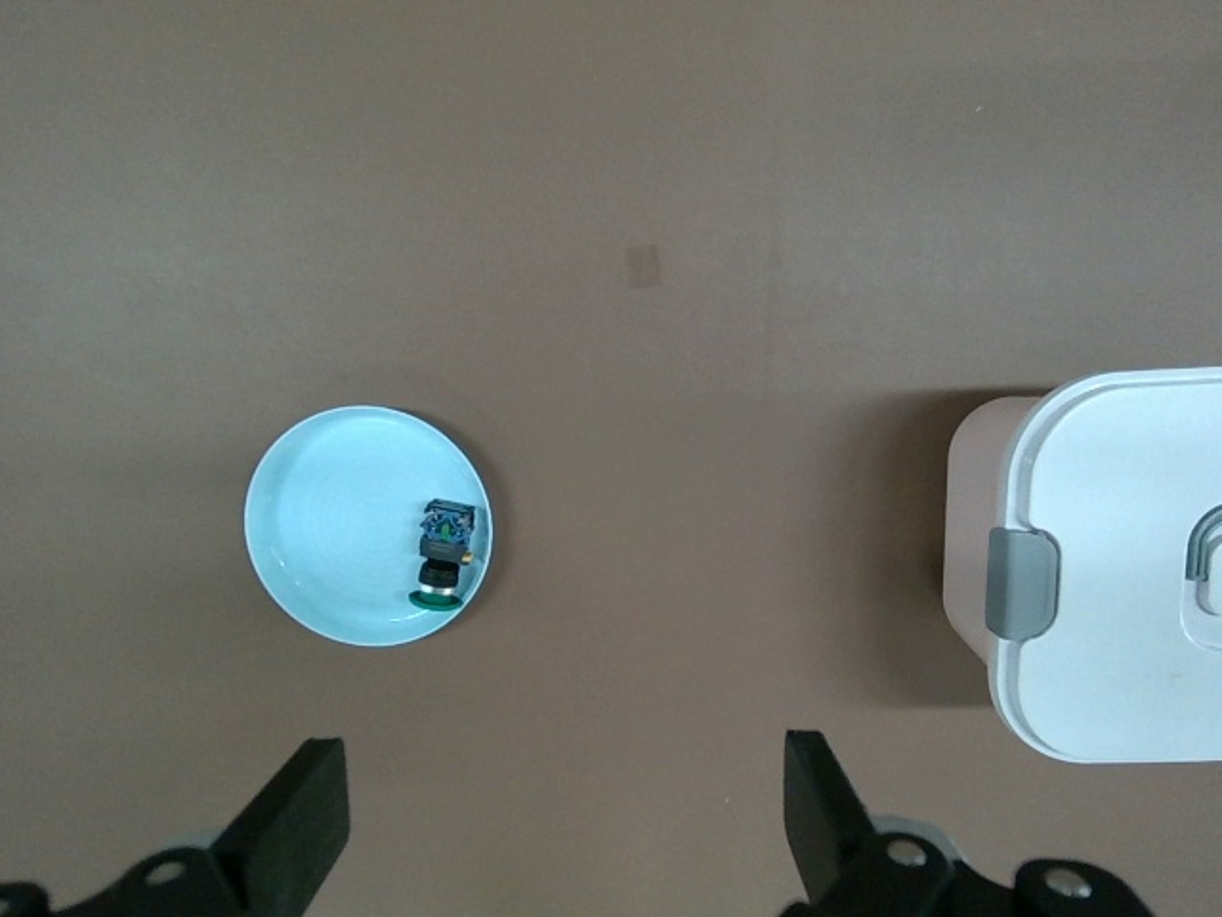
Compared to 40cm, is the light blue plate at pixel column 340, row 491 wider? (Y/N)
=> N
